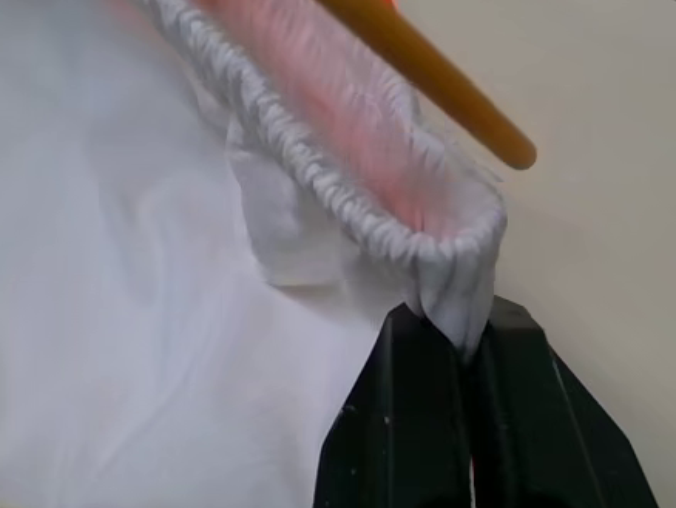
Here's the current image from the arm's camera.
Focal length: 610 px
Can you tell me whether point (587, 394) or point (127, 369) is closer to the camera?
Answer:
point (587, 394)
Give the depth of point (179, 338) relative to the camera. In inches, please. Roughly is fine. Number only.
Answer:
6
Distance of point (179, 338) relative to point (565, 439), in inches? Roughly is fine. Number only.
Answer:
4
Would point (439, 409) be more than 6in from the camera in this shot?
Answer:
nope
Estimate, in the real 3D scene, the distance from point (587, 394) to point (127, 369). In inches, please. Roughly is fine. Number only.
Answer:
5
